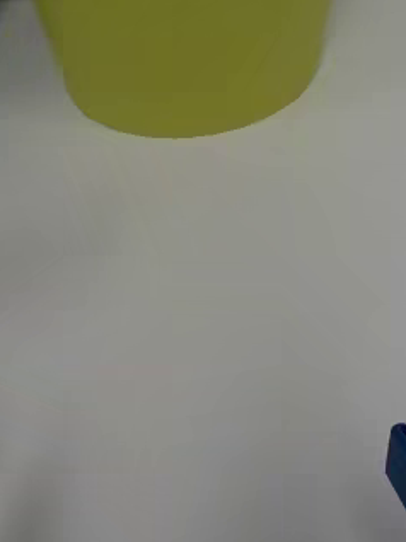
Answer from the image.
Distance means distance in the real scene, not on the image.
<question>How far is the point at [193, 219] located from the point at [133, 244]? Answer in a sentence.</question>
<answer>The real-world distance between the point at [193, 219] and the point at [133, 244] is approximately 1.3 in.</answer>
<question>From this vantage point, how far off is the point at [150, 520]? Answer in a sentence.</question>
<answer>The distance between the camera and the point at [150, 520] comes out to 9.0 in.</answer>
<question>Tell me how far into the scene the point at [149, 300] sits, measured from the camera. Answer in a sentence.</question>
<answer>As far as I can tell, the point at [149, 300] is 11.5 in from the camera.</answer>
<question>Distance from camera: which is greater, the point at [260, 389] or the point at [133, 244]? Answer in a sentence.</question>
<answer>Comparing the point at [260, 389] with the point at [133, 244], the object at greater depth is the point at [133, 244].</answer>
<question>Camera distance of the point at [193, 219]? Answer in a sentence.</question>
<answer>In this image, the depth of the point at [193, 219] is roughly 12.8 in.</answer>
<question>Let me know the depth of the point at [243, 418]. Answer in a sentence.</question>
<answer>The distance between the camera and the point at [243, 418] comes out to 10.0 in.</answer>
